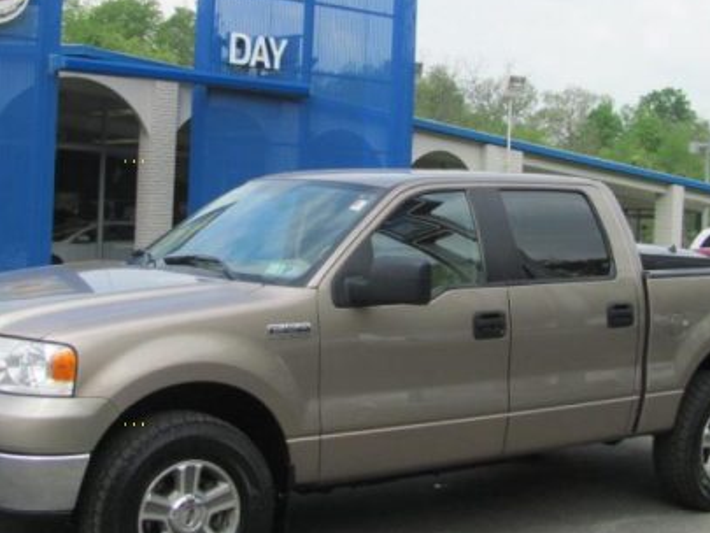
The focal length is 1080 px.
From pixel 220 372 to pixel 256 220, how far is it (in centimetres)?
128

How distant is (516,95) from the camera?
58.5 feet

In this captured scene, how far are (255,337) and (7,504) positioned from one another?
47.1 inches

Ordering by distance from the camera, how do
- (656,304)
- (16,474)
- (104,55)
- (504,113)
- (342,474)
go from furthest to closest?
1. (504,113)
2. (104,55)
3. (656,304)
4. (342,474)
5. (16,474)

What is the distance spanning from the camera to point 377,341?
500 cm

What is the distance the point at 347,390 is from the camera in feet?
16.2

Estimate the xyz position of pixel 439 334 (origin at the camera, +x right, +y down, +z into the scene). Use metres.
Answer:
(0.40, 0.32, 5.21)

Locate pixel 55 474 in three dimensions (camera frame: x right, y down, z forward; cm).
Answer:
(-117, 81, 423)

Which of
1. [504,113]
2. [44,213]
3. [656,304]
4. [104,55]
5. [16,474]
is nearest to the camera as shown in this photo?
[16,474]

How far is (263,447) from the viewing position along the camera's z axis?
16.3 ft

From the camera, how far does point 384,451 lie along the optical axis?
16.6 ft

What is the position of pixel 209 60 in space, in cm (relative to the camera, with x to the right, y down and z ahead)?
(-221, -313, 1635)

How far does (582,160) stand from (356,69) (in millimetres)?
10458

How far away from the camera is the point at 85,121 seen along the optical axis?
870 inches

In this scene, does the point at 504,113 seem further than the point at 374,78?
Yes

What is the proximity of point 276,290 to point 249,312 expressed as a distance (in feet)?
0.79

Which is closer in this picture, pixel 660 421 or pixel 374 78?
pixel 660 421

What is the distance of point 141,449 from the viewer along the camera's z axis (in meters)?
4.40

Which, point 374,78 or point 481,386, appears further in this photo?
point 374,78

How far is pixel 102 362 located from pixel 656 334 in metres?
3.23

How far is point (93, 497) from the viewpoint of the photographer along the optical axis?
436 centimetres

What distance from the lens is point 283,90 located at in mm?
16835

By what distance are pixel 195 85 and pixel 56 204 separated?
6.71 meters
